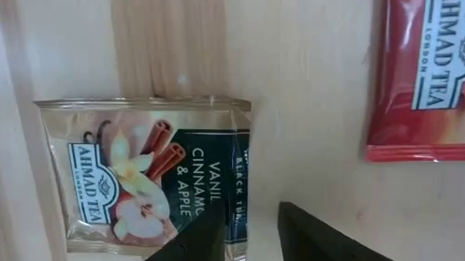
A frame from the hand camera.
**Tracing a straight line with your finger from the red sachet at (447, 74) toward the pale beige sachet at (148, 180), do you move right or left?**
left

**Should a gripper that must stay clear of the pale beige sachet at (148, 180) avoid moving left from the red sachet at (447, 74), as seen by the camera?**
yes

